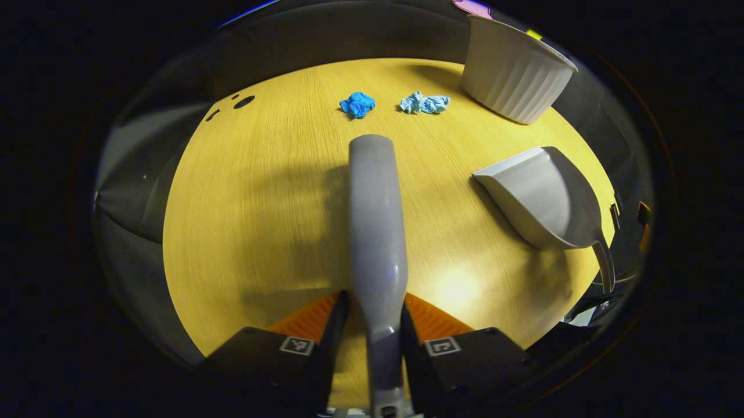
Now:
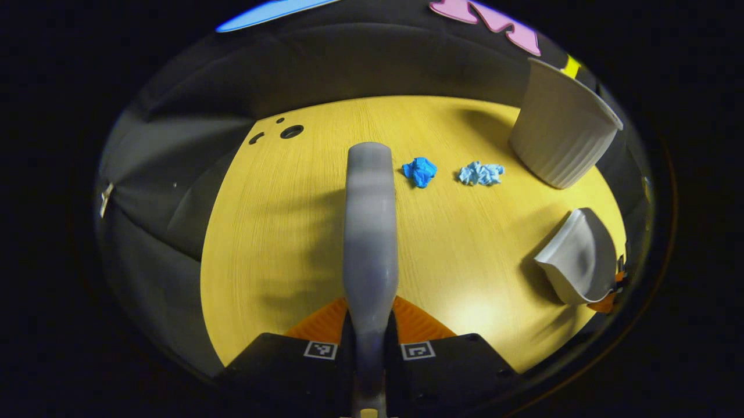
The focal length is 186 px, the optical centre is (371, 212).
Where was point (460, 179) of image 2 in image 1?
[402, 108]
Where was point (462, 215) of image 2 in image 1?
[405, 138]
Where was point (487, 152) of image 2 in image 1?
[435, 92]
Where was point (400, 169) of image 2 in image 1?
[338, 108]
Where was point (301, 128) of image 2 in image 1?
[253, 98]
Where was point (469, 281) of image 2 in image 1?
[424, 201]
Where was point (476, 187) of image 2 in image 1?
[421, 115]
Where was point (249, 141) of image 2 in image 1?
[206, 119]
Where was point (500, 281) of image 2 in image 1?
[465, 202]
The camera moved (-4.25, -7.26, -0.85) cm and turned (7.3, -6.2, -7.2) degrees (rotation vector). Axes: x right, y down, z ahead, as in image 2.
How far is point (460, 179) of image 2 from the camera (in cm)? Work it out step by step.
Same point in image 1: (402, 108)
Lens distortion: too large to triangulate
Depth ≈ 24.5 cm
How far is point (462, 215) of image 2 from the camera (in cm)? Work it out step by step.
Same point in image 1: (405, 138)
Lens distortion: too large to triangulate
Depth ≈ 22.2 cm
